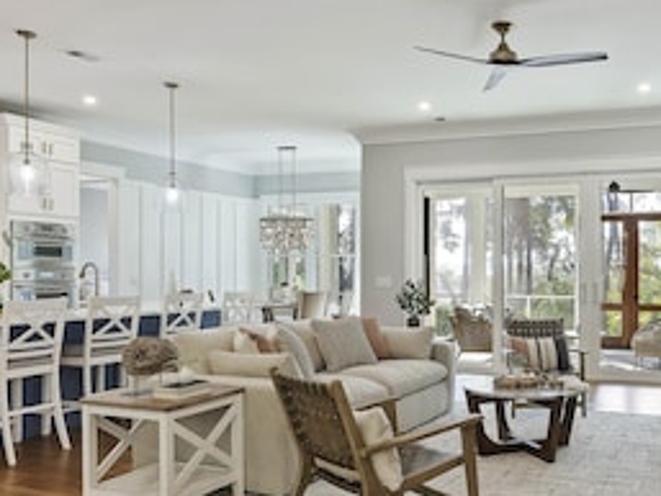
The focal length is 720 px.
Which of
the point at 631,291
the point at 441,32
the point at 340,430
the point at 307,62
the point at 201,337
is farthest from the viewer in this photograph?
the point at 631,291

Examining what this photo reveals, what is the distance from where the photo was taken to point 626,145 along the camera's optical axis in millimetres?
7387

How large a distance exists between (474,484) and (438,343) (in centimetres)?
274

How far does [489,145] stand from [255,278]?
506 cm

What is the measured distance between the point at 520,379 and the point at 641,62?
2.97m

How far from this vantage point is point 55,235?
853 centimetres

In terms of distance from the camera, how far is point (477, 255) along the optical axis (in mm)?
8487

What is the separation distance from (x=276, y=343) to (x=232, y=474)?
927 mm

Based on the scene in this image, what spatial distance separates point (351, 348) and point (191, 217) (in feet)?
19.9

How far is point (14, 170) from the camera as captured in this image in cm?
690

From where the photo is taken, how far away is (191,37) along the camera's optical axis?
227 inches

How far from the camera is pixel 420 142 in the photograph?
8591 mm

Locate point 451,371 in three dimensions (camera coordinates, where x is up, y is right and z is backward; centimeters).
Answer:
(-101, 100, -576)

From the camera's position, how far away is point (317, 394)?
118 inches

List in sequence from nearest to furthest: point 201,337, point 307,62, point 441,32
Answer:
point 201,337, point 441,32, point 307,62

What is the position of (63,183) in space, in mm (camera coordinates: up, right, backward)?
(647, -2715, -8555)

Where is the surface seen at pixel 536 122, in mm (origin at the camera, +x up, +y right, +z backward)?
(1391, 2288, -7794)

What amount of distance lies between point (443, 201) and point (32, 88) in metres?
4.28

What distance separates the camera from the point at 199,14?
526 cm

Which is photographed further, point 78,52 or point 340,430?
point 78,52

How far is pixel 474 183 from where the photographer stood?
27.3ft

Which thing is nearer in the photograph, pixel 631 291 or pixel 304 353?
pixel 304 353

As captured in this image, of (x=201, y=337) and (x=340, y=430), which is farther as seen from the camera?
(x=201, y=337)
